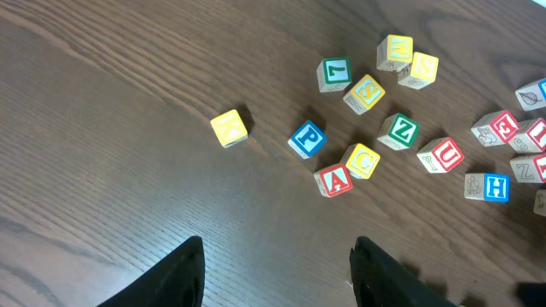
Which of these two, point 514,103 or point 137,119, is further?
point 514,103

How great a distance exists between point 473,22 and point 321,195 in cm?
30.4

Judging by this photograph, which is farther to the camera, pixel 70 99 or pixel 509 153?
pixel 509 153

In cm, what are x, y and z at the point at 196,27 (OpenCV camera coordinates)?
(-9.3, -15.3, 34.3)

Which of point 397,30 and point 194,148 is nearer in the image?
point 194,148

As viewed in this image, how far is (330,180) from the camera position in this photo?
0.997 feet

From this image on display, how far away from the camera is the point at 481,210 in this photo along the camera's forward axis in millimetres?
343

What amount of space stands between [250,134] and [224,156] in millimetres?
40

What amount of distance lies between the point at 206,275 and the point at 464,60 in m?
0.413

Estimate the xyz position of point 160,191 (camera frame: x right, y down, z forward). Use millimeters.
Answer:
(-128, 43, 322)

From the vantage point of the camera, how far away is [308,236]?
32.8 centimetres

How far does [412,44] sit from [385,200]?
20.1 cm

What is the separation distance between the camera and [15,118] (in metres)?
0.320

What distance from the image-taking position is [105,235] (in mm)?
314

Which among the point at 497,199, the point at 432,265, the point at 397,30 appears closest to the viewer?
the point at 497,199

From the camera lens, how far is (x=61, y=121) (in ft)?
1.058

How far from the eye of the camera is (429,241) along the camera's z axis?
33.6 cm

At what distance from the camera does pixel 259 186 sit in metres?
0.330

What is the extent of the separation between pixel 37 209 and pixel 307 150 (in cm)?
30.5

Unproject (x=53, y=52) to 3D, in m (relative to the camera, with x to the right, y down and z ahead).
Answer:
(-0.256, -0.118, 0.329)

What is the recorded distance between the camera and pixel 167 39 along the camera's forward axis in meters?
0.339

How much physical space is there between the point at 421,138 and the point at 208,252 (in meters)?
0.289

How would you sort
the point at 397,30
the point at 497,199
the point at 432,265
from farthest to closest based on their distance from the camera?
the point at 397,30, the point at 432,265, the point at 497,199
